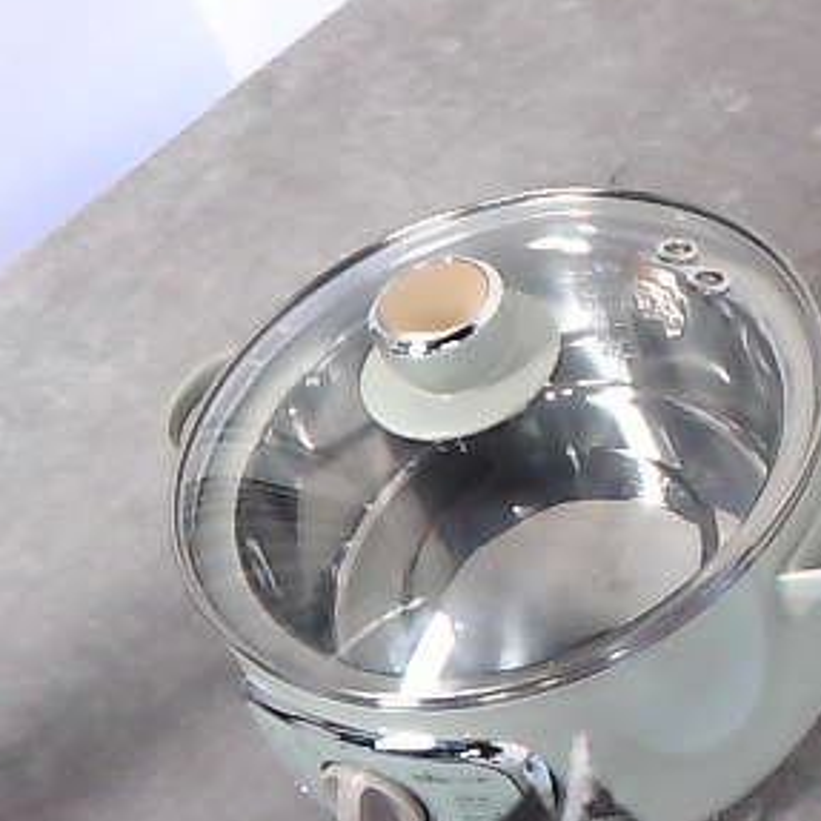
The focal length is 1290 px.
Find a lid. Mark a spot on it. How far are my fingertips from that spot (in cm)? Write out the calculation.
Where the fingertips would meet: pixel (568, 814), depth ≈ 13.4 cm
Lid: pixel (359, 513), depth ≈ 52.1 cm
Forward = object depth - fingertip depth = 52.1 - 13.4 = 38.7 cm
Right of the fingertips ≈ -8.5 cm
Down from the fingertips ≈ -4.7 cm
Straight-line distance = √(forward² + right² + down²) = √(38.7² + (-8.5)² + (-4.7)²) = 39.9 cm
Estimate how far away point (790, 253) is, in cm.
66.6
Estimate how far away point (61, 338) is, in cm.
79.0
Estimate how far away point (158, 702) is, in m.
0.597
